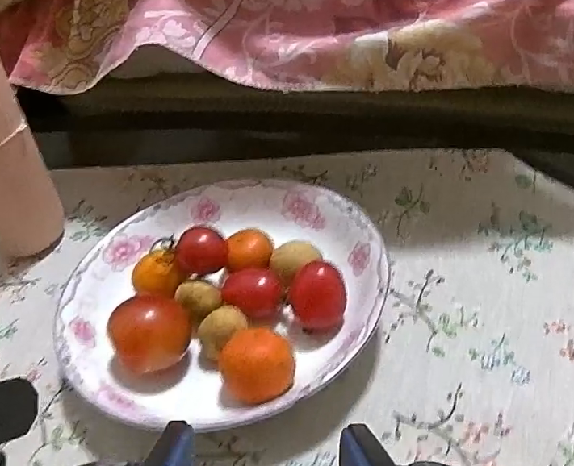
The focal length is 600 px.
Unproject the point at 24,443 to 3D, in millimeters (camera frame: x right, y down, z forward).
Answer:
(-142, 112, 290)

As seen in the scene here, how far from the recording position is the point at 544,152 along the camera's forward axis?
0.335 meters

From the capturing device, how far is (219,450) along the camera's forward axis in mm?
271

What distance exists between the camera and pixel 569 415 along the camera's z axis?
251 millimetres

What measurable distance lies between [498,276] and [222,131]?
20.1cm

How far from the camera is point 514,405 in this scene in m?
0.262

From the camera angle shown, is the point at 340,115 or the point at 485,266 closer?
the point at 485,266

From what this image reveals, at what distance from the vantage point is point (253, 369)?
0.267 meters

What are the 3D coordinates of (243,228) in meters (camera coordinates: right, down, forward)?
(-0.027, -0.003, 0.379)

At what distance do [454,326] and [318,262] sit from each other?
0.080m

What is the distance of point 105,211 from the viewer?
44.6 centimetres

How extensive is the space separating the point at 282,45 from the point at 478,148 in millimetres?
132

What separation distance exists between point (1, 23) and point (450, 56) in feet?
1.117

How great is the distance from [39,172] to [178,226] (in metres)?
0.110

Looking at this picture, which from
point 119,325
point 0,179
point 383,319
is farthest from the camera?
point 0,179

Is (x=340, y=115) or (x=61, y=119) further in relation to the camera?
(x=61, y=119)

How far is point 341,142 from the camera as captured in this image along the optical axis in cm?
37.8

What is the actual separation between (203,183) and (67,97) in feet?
0.462

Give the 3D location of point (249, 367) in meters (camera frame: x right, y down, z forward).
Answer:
(-0.017, 0.061, 0.268)

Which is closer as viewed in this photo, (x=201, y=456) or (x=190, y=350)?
(x=201, y=456)

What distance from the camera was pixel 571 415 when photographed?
0.250 m

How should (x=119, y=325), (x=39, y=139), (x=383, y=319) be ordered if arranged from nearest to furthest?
(x=119, y=325) → (x=383, y=319) → (x=39, y=139)

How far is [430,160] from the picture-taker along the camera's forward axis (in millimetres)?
357
